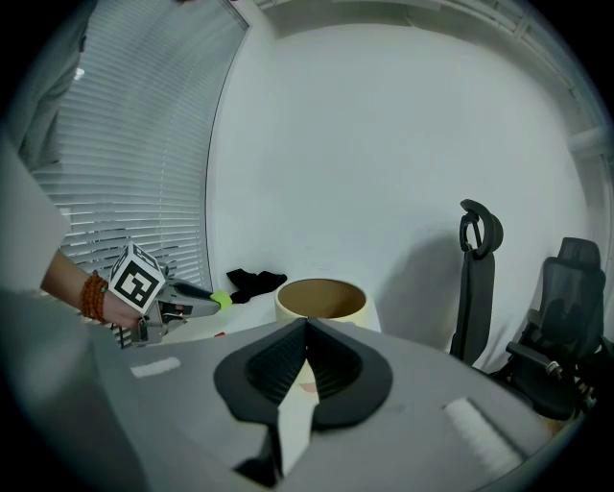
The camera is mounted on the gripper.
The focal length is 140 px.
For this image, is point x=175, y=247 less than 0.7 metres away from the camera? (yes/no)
Yes.
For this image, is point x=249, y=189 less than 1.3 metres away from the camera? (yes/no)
Yes.
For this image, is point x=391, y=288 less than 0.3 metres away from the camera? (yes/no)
No.
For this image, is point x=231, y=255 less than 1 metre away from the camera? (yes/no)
Yes.
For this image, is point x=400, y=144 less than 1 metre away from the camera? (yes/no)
Yes.
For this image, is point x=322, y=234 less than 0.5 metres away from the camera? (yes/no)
No.
